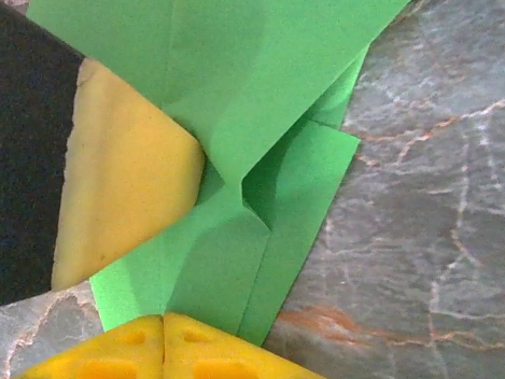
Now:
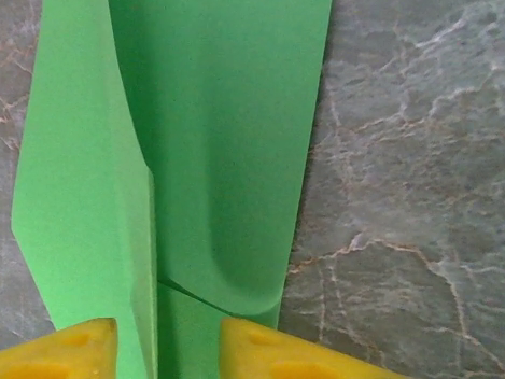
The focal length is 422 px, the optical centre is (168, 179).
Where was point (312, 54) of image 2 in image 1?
out of view
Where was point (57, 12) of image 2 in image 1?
out of view
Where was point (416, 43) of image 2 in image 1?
out of view
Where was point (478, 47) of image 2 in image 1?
out of view
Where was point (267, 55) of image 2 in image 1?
out of view
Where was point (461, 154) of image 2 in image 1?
out of view
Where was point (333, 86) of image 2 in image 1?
out of view
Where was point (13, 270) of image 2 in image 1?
hidden
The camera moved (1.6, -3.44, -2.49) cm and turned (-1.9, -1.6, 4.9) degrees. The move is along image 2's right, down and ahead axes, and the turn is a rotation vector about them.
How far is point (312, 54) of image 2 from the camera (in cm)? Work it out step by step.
In image 1: out of view, so can't triangulate
Depth ≈ 9.3 cm
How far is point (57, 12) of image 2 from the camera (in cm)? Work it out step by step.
In image 1: out of view, so can't triangulate
Depth ≈ 13.9 cm
